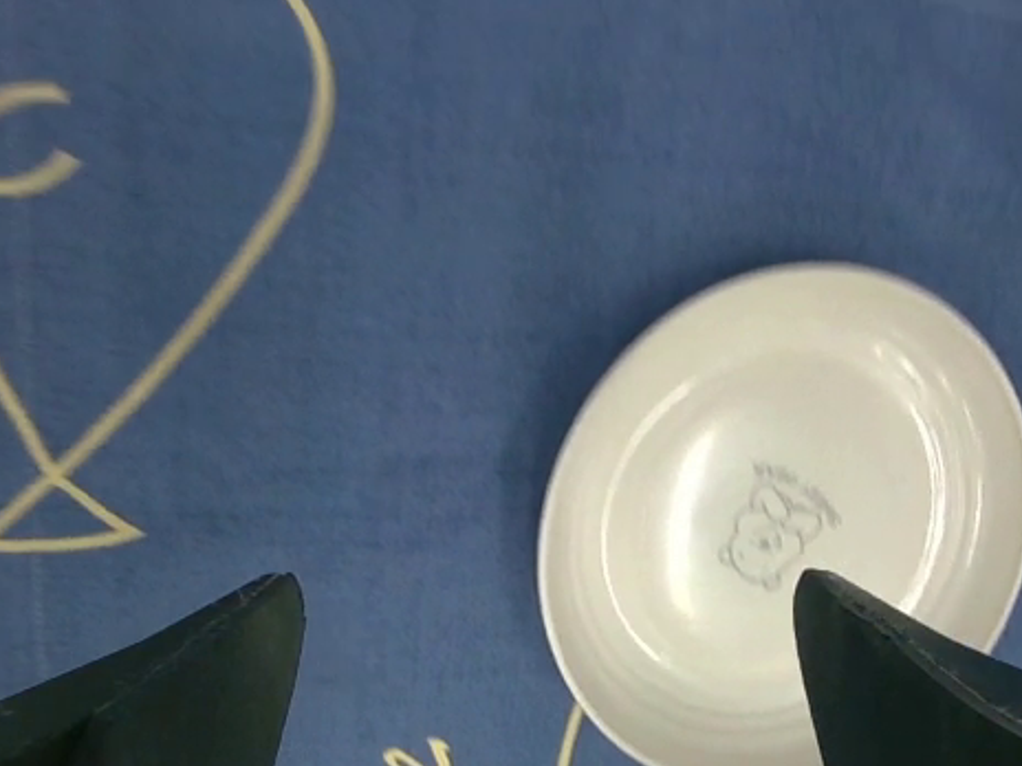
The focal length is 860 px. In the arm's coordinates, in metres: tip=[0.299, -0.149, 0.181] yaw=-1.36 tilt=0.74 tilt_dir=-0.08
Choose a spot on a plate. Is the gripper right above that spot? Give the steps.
Plate: pixel (787, 527)
Spot straight below the gripper: (437, 466)
Error right in the picture ≈ 0.134 m
Error up in the picture ≈ -0.029 m
Picture right, in the arm's axes = (cos(yaw), sin(yaw)) = (cos(-1.36), sin(-1.36)) = (0.209, -0.978)
Picture up, in the arm's axes = (-sin(yaw), cos(yaw)) = (0.978, 0.209)
Move = error right × picture right + error up × picture up = 0.134 × (0.209, -0.978) + (-0.029) × (0.978, 0.209) = (0.000, -0.137) m
New position = tip + move = (0.299, -0.149) + (0.000, -0.137) = (0.299, -0.286) m
Distance to move = √(0.000² + (-0.137)²) = 0.137 m
Lined up (within 0.02 m)? 0.137 ≥ 0.02, so no
